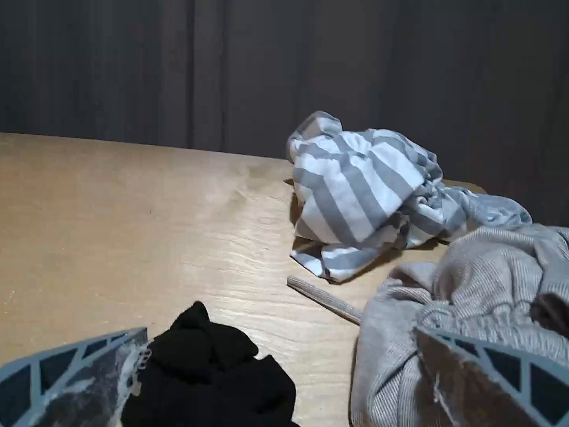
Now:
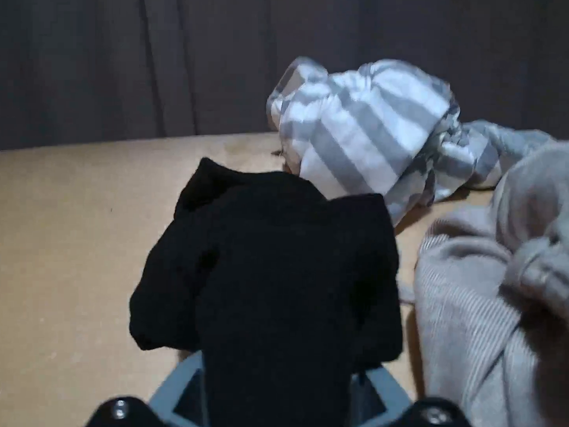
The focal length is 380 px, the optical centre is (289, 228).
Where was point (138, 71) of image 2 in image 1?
[178, 72]
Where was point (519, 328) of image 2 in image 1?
[415, 354]
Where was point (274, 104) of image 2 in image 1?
[294, 143]
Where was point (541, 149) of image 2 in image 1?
[470, 235]
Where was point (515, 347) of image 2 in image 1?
[410, 366]
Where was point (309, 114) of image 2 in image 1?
[316, 169]
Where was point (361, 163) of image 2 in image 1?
[347, 215]
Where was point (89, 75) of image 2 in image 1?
[133, 68]
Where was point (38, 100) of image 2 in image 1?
[82, 83]
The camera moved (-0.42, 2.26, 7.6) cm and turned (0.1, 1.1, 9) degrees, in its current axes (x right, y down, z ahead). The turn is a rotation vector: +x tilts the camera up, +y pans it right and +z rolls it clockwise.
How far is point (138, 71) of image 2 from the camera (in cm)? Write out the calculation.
Match in image 1: (178, 72)
Lens distortion: too large to triangulate
Depth by eye ≈ 85.9 cm
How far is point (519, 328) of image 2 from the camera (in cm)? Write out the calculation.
Match in image 1: (415, 354)
Lens distortion: too large to triangulate
Depth by eye ≈ 11.7 cm
